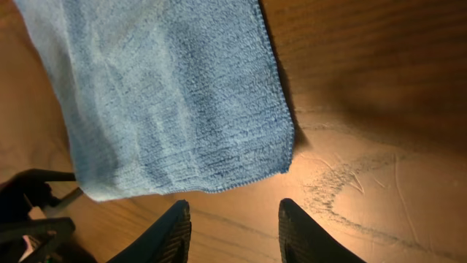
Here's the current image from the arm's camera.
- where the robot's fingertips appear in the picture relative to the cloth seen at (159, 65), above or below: below
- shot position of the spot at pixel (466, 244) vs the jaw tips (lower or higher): lower
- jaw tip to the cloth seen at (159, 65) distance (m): 0.13
